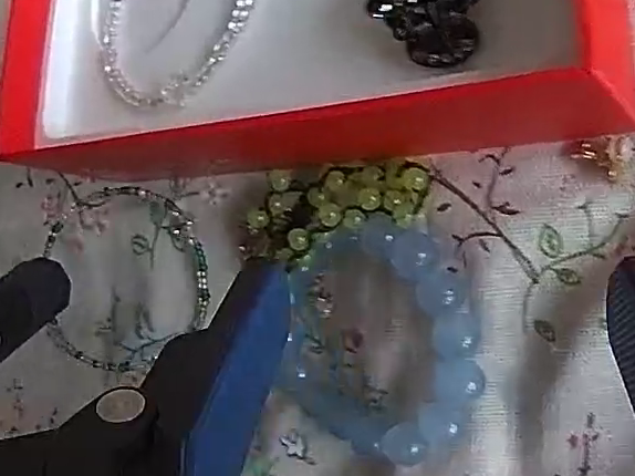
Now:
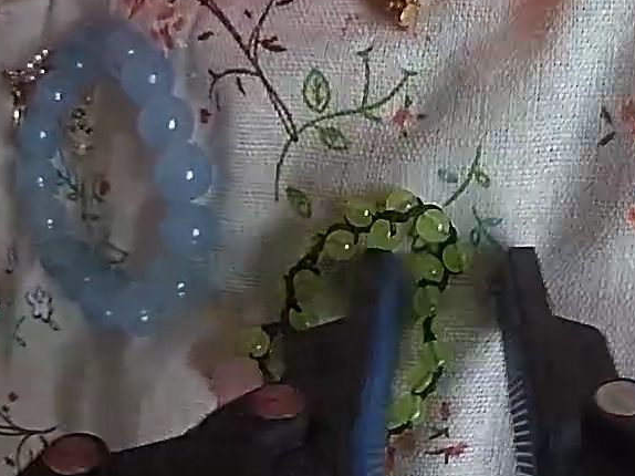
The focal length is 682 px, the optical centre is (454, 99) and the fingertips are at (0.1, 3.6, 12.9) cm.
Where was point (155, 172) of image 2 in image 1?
[431, 333]
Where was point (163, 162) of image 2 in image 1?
[439, 325]
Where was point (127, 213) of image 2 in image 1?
[381, 359]
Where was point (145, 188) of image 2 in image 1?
[407, 342]
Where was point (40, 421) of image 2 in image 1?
out of view
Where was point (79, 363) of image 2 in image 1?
out of view
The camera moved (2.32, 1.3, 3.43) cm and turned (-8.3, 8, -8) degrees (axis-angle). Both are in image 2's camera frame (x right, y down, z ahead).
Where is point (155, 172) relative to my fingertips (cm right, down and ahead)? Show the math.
In image 1: (431, 333)
Lens distortion: too large to triangulate
Depth ≈ 13.5 cm
Right of the camera ≈ -6.4 cm
Down from the camera ≈ 1.5 cm
Offset = (right, down, depth) − fingertips = (-6.4, 1.5, 13.5) − (0.1, 3.6, 12.9) = (-6.5, -2.1, 0.6) cm
Would closing now pinch that exact spot? no
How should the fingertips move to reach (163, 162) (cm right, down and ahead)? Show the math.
In image 1: (439, 325)
Lens distortion: too large to triangulate
Depth ≈ 13.1 cm
Right of the camera ≈ -6.0 cm
Down from the camera ≈ 1.3 cm
Offset = (right, down, depth) − fingertips = (-6.0, 1.3, 13.1) − (0.1, 3.6, 12.9) = (-6.1, -2.3, 0.2) cm
Would closing now pinch that exact spot? no
